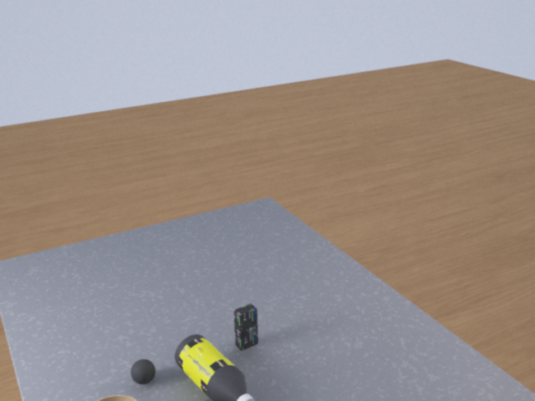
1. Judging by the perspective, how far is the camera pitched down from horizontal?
about 24 degrees
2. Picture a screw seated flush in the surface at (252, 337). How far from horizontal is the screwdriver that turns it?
about 0 degrees
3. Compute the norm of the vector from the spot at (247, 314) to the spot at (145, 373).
about 206 millimeters
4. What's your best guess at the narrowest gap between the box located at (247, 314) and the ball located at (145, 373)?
about 161 millimeters
